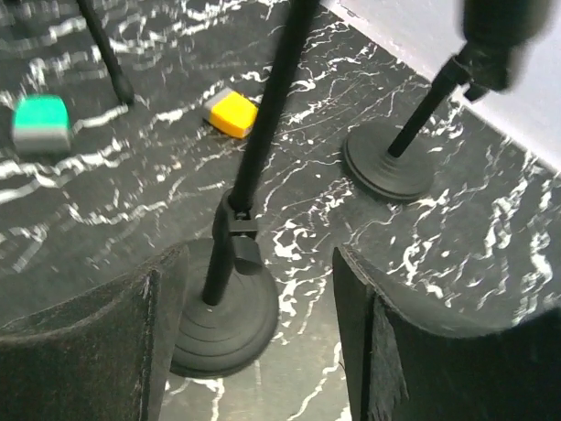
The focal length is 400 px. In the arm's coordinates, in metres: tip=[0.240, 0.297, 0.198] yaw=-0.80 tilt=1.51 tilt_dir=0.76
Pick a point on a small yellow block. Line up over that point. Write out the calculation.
Small yellow block: pixel (229, 109)
Going straight down, the gripper lands at: (215, 370)
Error right in the picture: about -0.009 m (measured parallel to the ground, though from here the point appears right of the landing spot)
Error up in the picture: about 0.257 m
Picture right, in the arm's axes = (cos(yaw), sin(yaw)) = (cos(-0.80), sin(-0.80)) = (0.697, -0.717)
Picture up, in the arm's axes = (-sin(yaw), cos(yaw)) = (0.717, 0.697)
Move = error right * picture right + error up * picture up = -0.009 * (0.697, -0.717) + 0.257 * (0.717, 0.697) = (0.178, 0.186) m
Goal = tip + move = (0.240, 0.297) + (0.178, 0.186) = (0.418, 0.483) m
Distance to move = sqrt(0.178^2 + 0.186^2) = 0.257 m
Lined up already (within 0.02 m)? 0.257 >= 0.02, so no
